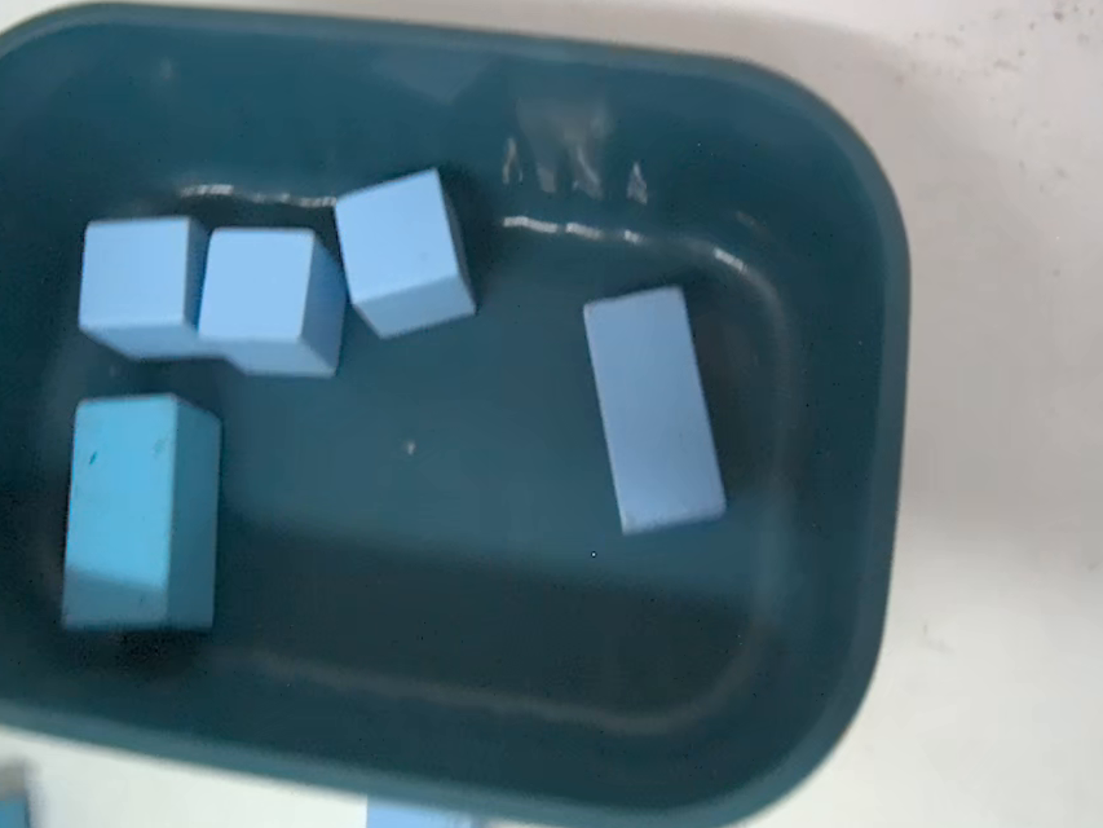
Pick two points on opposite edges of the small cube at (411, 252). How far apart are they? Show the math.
Actual size ≈ 3.3 cm
Edges: (344, 271), (461, 239)
Apparent size = sqrt((461 - 344)^2 + (271 - 239)^2) = 121 px
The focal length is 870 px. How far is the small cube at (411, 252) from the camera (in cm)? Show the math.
Depth = focal length * actual size / apparent size = 870 * 3.3 / 121 = 23.7 cm
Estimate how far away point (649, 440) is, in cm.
23.9
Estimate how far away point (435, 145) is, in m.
0.251
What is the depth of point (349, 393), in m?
0.264
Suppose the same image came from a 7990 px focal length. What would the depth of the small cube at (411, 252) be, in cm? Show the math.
Depth = focal length * actual size / apparent size = 7990 * 3.3 / 121 = 217.9 cm
